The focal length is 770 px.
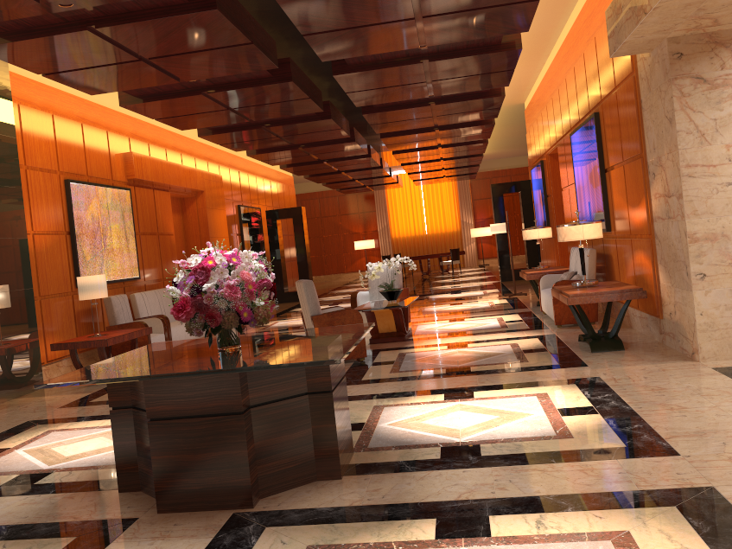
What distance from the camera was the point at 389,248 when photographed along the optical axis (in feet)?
103

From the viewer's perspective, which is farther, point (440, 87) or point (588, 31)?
point (440, 87)

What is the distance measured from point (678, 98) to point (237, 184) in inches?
521

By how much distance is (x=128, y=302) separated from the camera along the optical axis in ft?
34.9

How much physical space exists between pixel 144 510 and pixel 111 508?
0.22m

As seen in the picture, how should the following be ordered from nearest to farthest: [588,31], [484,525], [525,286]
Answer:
[484,525], [588,31], [525,286]

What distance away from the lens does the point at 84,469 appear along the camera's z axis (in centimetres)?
504

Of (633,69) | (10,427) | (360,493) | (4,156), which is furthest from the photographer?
(4,156)

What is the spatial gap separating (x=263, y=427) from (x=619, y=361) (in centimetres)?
403

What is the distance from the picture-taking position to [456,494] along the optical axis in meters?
3.83

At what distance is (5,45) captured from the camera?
6.32 m

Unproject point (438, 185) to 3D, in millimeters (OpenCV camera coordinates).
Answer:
(2935, -3611, 31092)

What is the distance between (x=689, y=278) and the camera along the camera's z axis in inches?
260

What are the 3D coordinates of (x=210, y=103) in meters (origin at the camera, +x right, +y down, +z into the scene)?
(-1.97, -2.17, 9.59)

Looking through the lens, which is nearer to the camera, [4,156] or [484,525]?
[484,525]

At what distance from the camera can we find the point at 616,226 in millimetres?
9039

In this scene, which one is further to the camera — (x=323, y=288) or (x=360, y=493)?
(x=323, y=288)

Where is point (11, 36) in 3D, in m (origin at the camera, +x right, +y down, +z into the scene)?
(-2.96, -1.99, 6.25)

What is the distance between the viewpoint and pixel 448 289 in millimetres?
18981

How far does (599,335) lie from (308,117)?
5.93 m

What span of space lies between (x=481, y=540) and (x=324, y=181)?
19.4m

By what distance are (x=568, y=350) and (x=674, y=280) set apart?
1.32m

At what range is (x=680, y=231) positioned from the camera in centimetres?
669
